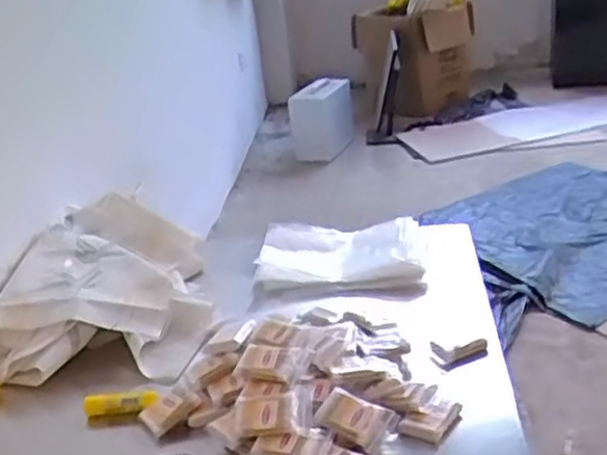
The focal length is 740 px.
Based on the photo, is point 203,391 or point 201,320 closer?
point 203,391

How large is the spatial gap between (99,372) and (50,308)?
0.125m

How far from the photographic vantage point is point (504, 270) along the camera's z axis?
195.0 cm

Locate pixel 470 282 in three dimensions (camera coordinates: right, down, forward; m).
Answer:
(0.279, 0.091, 1.230)

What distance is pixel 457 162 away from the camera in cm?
274.3

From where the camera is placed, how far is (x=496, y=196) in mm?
2383

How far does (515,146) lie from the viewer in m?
2.794

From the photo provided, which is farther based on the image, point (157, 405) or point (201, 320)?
point (201, 320)

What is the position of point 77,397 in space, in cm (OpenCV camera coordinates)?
(-31.8, 24.0, 105.7)

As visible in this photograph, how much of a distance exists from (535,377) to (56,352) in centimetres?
100.7

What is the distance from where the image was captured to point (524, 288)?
1.856 m

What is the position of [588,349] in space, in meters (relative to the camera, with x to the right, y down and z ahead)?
(0.645, 0.276, 1.641)

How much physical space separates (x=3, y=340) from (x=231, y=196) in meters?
1.733

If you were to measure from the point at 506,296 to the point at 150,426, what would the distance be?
3.716 feet

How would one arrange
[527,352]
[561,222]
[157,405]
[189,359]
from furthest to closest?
1. [561,222]
2. [527,352]
3. [189,359]
4. [157,405]

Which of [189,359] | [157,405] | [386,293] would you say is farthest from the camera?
[386,293]

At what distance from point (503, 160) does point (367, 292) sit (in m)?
1.782

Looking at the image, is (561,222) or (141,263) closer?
(141,263)

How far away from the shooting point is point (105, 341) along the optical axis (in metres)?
1.138

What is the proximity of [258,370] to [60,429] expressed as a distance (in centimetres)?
30.3

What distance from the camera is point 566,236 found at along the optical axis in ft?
6.777

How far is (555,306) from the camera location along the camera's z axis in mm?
1793

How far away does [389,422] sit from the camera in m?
0.883
